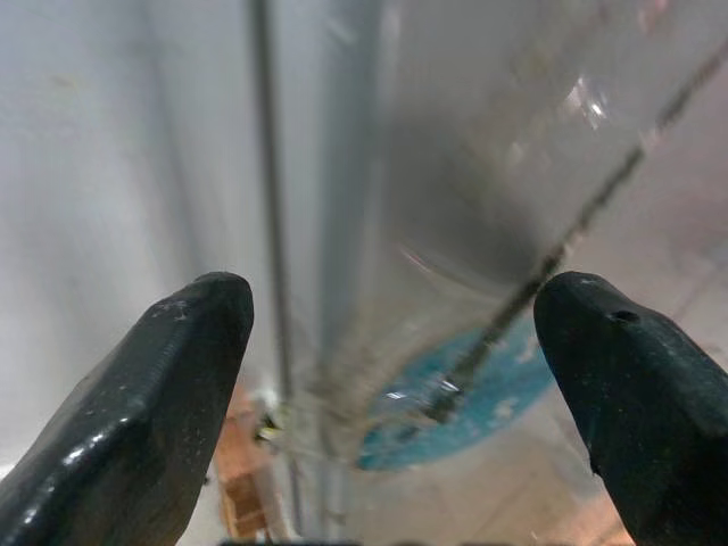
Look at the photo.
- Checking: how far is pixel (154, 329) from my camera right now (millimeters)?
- It's 69 mm away.
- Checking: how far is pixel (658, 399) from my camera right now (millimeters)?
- It's 63 mm away.
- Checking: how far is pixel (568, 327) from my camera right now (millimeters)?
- It's 88 mm away.
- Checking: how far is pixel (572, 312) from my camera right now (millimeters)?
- It's 87 mm away.
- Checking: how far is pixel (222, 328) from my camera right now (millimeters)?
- It's 81 mm away.
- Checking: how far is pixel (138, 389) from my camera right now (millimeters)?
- It's 59 mm away.
